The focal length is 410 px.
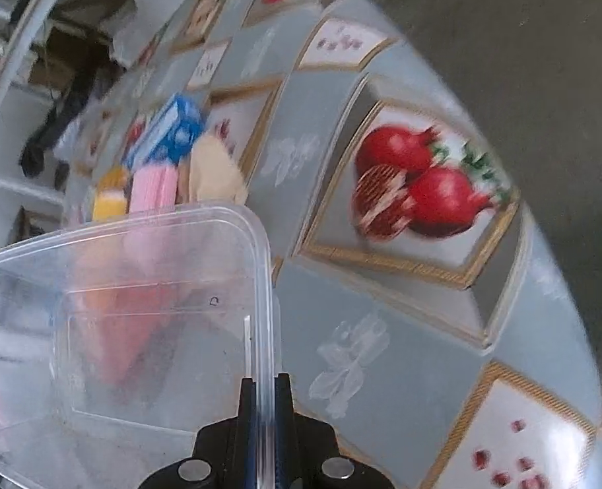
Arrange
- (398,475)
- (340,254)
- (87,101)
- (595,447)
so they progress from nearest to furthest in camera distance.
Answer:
(595,447) → (398,475) → (340,254) → (87,101)

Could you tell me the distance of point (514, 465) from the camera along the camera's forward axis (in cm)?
13.0

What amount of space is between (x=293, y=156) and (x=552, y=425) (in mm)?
223

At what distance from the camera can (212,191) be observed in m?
0.29

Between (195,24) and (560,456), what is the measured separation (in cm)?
61.7

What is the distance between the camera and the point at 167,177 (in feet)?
0.96

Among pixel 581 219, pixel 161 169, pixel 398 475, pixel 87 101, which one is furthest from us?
pixel 87 101

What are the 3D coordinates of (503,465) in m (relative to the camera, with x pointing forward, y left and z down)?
(0.132, -0.085, 0.086)

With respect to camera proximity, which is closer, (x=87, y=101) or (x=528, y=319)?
(x=528, y=319)

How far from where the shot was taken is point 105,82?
1.25m

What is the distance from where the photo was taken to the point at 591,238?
52.2cm

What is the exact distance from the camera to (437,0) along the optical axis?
85.8cm

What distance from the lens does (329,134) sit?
25.7 centimetres

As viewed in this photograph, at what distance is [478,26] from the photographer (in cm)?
76.2

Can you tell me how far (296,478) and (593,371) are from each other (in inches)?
5.99

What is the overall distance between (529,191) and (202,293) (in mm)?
631

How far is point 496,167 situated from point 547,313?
86 millimetres

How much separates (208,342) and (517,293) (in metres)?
0.14

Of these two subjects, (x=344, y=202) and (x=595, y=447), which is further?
(x=344, y=202)

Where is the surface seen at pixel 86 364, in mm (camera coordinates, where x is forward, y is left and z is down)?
(176, 107, 58)

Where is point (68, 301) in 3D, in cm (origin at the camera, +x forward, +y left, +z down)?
(18.1, 11.7, 2.7)

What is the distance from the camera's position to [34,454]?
0.15 meters
